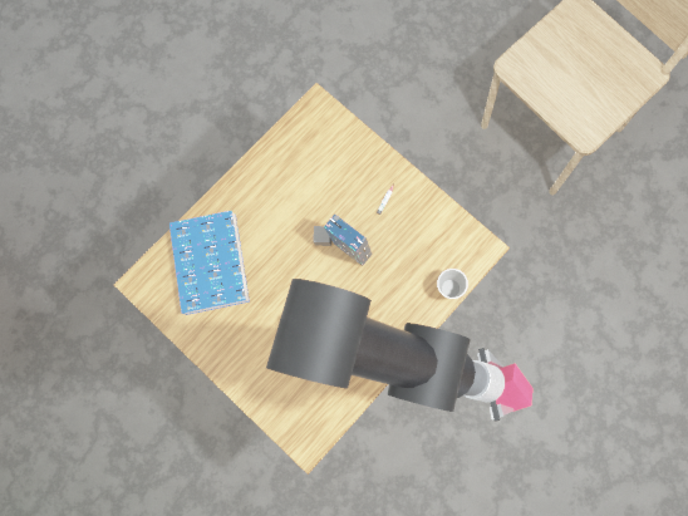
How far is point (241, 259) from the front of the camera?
152.6 cm

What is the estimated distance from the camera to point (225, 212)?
60.07 inches

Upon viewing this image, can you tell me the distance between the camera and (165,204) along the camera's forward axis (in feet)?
8.093

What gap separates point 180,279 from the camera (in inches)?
59.26

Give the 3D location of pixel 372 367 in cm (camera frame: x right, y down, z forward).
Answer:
(3.6, 13.7, 75.3)

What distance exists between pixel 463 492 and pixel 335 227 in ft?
4.180

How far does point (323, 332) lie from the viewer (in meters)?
0.682

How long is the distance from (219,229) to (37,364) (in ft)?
4.262

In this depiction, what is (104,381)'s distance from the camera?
92.66 inches

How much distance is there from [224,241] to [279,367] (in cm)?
86.7

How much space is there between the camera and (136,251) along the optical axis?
8.008 feet

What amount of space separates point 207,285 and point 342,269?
32.2 centimetres

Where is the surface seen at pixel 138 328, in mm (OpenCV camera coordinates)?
(-767, 267, 2379)

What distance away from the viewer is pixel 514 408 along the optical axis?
1.049m

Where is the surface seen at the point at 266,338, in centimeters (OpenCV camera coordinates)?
(-18.4, 19.5, 148.6)

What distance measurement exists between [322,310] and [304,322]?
0.023 metres

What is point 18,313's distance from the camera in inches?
96.30
